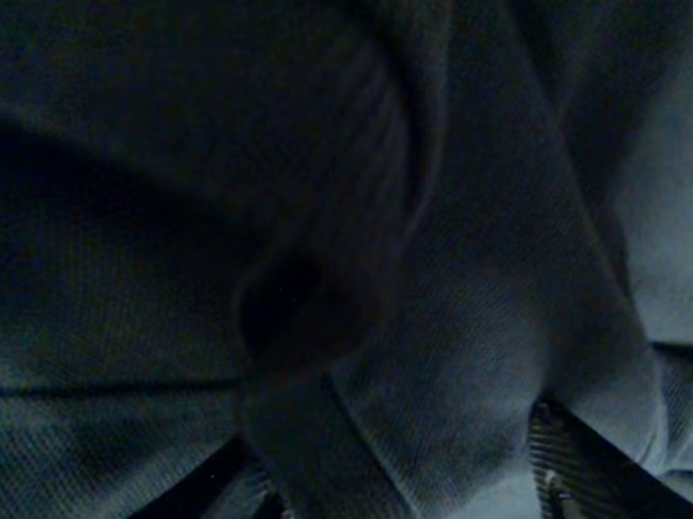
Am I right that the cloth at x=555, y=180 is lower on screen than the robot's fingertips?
No.
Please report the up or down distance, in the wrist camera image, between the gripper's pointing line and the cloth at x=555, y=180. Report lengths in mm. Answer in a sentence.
Moving 47 millimetres up aligns it.
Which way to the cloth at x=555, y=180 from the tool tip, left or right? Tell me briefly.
My answer: right.
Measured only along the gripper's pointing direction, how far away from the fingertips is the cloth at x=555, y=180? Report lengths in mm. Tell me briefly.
About 13 millimetres.
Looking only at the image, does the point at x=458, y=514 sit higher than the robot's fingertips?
No.
